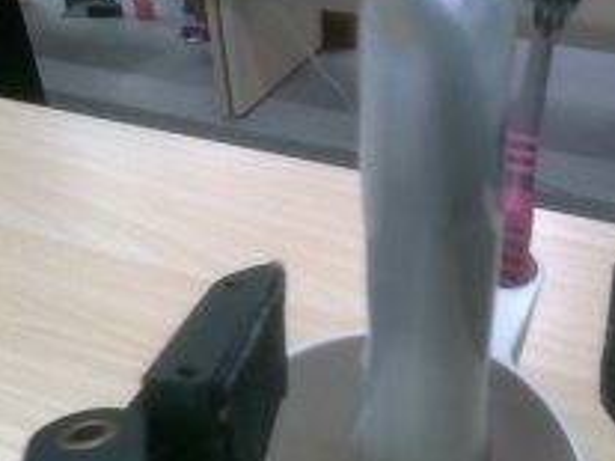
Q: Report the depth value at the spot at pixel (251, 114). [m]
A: 1.817 m.
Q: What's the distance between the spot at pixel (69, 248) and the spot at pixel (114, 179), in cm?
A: I get 6.5 cm.
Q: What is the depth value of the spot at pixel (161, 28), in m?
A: Looks like 2.356 m.
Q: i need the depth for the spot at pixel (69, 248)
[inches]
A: It's 13.4 in away.
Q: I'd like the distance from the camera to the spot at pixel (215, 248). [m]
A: It's about 0.337 m away.
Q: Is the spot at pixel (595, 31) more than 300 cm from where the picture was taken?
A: No.
